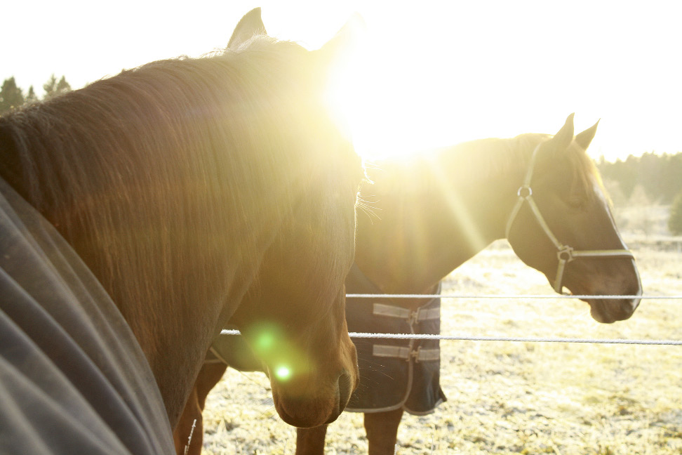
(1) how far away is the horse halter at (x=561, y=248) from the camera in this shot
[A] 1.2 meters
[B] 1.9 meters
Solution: B
